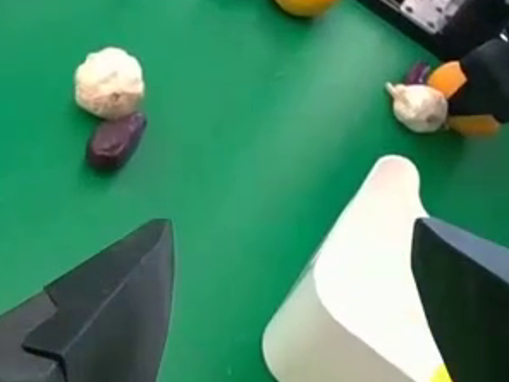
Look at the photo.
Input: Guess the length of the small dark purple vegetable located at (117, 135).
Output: 3.7cm.
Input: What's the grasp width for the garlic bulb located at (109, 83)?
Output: 4.3cm.
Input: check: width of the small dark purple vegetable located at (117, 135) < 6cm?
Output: Yes.
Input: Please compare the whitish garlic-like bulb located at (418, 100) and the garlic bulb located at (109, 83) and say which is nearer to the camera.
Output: The garlic bulb.
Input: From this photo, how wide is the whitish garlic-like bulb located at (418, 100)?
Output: 4.8cm.
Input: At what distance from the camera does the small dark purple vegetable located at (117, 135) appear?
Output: 34.6cm.
